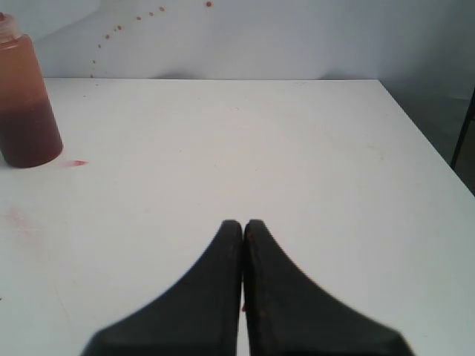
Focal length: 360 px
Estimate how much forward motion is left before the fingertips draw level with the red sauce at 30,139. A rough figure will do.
33 centimetres
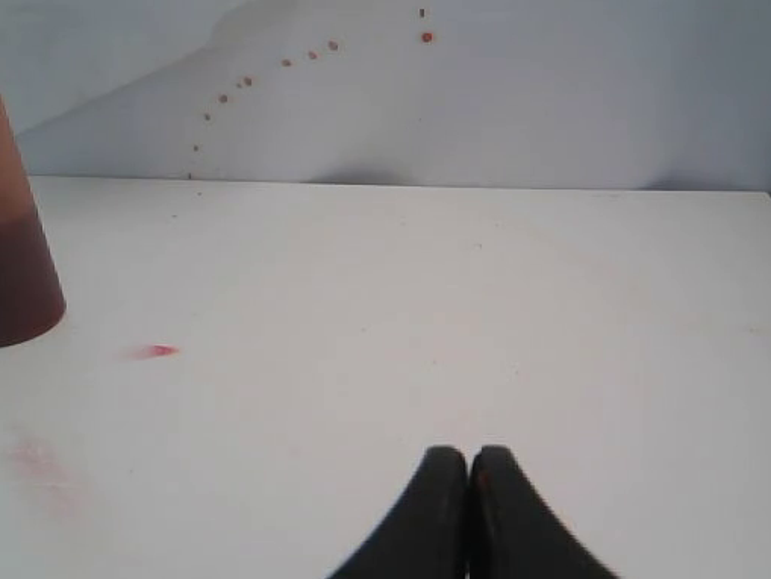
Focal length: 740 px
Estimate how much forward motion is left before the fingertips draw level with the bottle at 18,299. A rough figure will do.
33 centimetres
